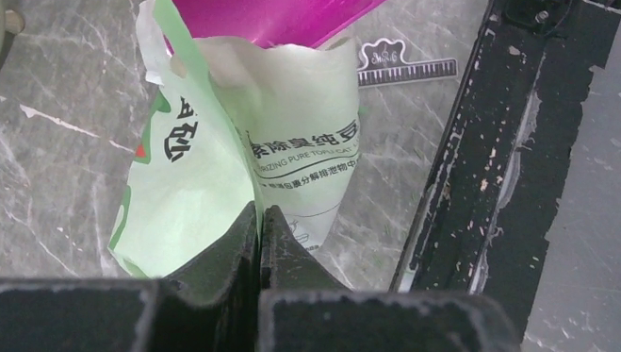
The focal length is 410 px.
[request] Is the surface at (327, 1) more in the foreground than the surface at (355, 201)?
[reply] yes
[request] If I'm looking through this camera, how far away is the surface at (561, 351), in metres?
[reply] 0.379 metres
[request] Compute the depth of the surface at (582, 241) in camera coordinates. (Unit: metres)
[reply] 0.396 metres
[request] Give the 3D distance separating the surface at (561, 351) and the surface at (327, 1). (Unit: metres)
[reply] 0.382 metres
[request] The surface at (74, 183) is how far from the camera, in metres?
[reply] 0.405 metres
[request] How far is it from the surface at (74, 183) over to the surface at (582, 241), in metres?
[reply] 0.500 metres
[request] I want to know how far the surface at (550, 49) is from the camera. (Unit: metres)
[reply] 0.430 metres
